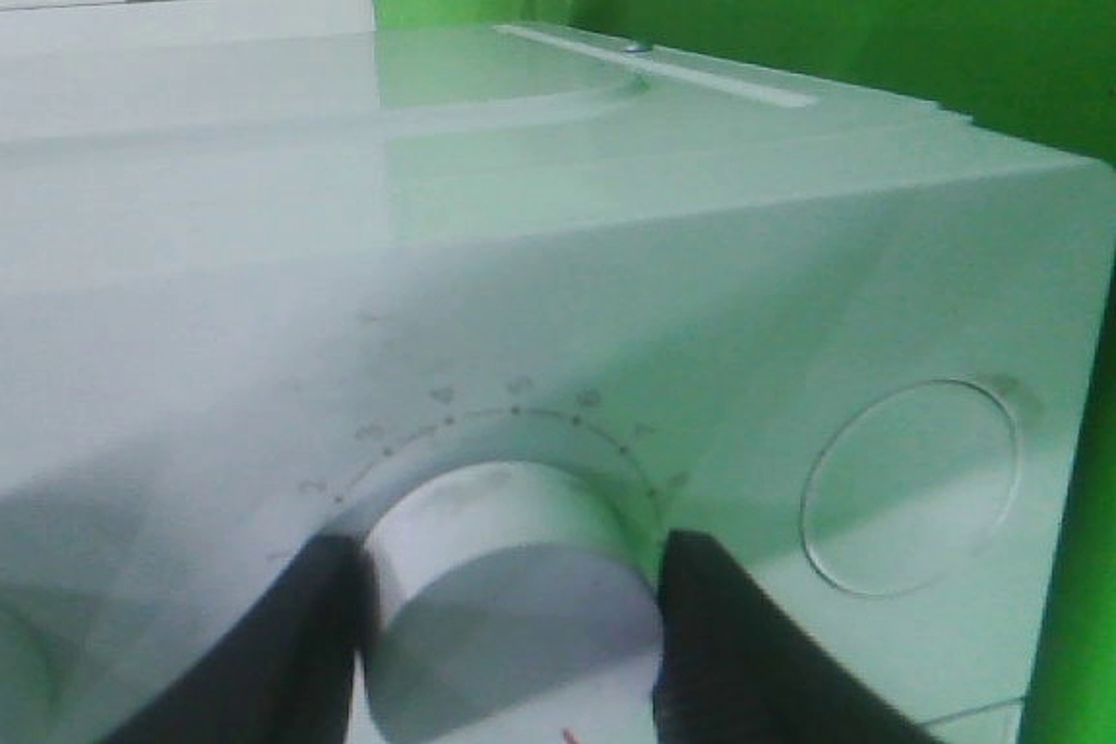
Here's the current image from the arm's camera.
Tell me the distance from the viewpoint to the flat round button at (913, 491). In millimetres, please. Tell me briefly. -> The flat round button at (913, 491) sits 132 mm from the camera.
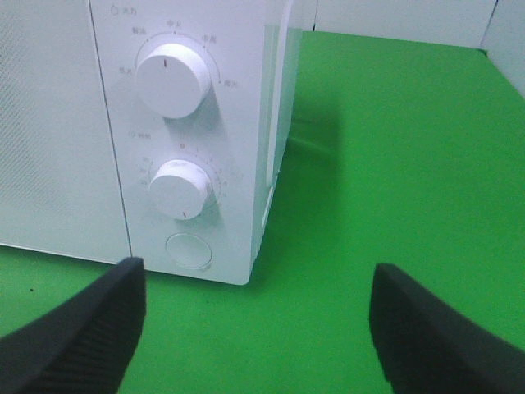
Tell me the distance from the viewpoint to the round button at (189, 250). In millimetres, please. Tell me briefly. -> The round button at (189, 250) sits 300 mm from the camera.
